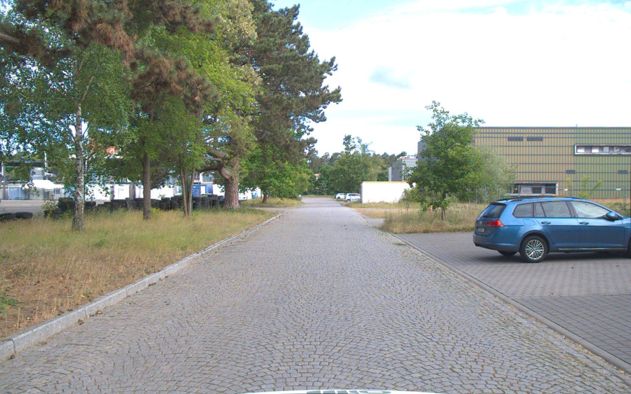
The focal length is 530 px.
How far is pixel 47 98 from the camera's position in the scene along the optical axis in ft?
59.2

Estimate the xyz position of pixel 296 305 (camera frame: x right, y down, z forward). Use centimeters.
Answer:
(-34, 148, 737)

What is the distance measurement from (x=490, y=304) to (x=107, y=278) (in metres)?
6.12

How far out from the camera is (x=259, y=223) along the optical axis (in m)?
26.9

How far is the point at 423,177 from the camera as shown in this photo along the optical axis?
77.4 ft

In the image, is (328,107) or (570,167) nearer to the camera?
(328,107)

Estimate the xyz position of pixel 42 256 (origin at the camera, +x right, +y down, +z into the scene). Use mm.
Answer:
(-5068, 1089, 9687)

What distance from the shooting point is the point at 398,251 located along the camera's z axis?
14985mm

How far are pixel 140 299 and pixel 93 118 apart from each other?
1286 centimetres

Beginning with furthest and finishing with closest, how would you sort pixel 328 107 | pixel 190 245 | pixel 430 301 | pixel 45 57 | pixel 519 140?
pixel 519 140 → pixel 328 107 → pixel 190 245 → pixel 45 57 → pixel 430 301

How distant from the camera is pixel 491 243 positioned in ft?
42.1

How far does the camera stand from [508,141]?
75.1 m

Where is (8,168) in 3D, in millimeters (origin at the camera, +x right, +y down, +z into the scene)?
(-9543, -743, 16225)

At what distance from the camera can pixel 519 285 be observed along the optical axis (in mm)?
9694

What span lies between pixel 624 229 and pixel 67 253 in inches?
490

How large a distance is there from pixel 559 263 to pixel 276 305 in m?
7.86

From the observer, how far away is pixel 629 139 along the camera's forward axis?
75.2m

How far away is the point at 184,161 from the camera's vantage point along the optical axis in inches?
981

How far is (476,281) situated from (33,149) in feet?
50.5

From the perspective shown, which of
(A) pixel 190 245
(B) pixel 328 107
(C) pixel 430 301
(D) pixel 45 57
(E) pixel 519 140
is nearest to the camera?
(C) pixel 430 301

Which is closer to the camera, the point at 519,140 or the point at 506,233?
the point at 506,233

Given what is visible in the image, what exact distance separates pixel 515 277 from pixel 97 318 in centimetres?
761

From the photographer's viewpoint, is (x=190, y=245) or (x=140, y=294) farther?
(x=190, y=245)
